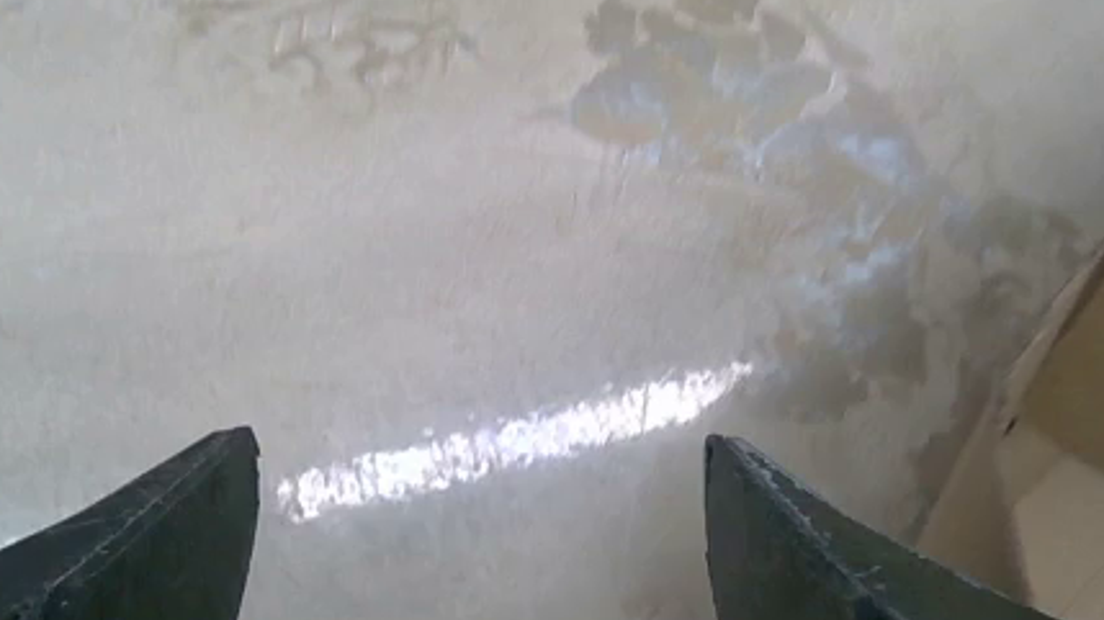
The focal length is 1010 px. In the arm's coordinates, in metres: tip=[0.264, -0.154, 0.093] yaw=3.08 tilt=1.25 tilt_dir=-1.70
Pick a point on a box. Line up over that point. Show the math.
Box: at (1102, 436)
Spot straight below the gripper: (417, 546)
Gap right in the image ≈ 0.099 m
Gap up in the image ≈ 0.006 m
Image right, in the arm's axes = (cos(yaw), sin(yaw)) = (cos(3.08), sin(3.08)) = (-0.998, 0.062)
Image up, in the arm's axes = (-sin(yaw), cos(yaw)) = (-0.062, -0.998)
Move = gap right · image right + gap up · image up = 0.099 · (-0.998, 0.062) + 0.006 · (-0.062, -0.998) = (-0.099, 0.000) m
Goal = tip + move = (0.264, -0.154) + (-0.099, 0.000) = (0.165, -0.154) m
Length of the move = √((-0.099)² + 0.000²) = 0.099 m
Already lined up (within 0.02 m)? 0.099 ≥ 0.02, so no
